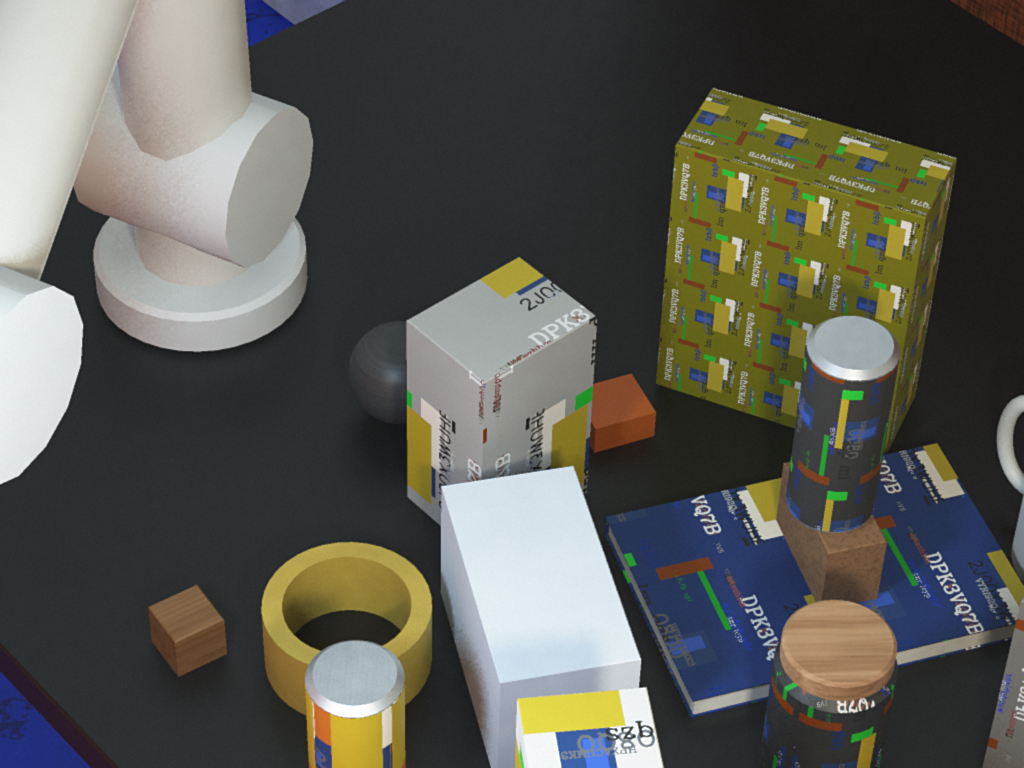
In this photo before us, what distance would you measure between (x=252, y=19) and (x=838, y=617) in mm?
2198

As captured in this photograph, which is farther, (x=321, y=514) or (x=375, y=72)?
(x=375, y=72)

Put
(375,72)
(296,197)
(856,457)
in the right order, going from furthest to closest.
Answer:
1. (375,72)
2. (296,197)
3. (856,457)

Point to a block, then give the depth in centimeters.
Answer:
(619, 413), 174.6 centimeters

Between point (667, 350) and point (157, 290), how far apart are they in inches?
13.42

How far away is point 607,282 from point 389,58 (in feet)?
0.967

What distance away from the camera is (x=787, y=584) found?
1651 millimetres

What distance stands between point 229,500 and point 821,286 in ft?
1.297

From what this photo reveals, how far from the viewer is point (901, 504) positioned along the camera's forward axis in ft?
5.582

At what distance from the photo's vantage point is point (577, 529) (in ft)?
5.156

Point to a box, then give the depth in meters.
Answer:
[793, 251], 1.671 meters

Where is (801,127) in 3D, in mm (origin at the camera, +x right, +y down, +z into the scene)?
(178, -158, 1669)

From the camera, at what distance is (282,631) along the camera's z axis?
61.93 inches

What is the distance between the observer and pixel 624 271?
73.91 inches

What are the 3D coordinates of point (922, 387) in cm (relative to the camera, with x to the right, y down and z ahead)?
(27.3, 0.2, 180.1)

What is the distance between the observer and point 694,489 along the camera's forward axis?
1729 millimetres

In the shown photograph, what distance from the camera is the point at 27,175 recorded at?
1.412 m

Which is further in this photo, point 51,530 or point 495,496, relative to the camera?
point 51,530

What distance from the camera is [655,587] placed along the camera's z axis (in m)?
1.647
